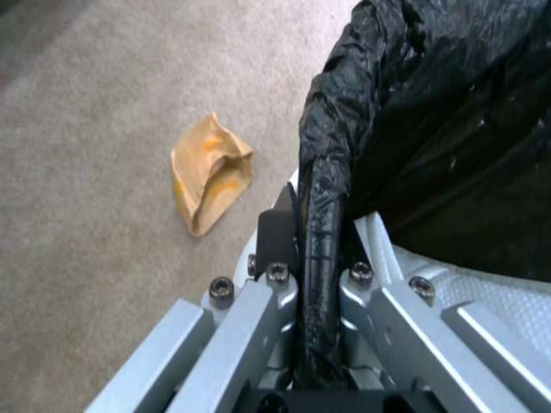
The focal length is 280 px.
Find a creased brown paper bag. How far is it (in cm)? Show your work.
Position in the image: (211, 159)
Edge pixels: (175, 147), (233, 201)
Apparent span = √((233 - 175)² + (201 - 147)²) = 79 px
True span ≈ 13.3 cm
Distance from the camera = focal length · true span / apparent span = 280 · 13.3 / 79 = 47.1 cm
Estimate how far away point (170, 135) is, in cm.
57.8
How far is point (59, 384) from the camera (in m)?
0.373
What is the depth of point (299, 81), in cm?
73.7
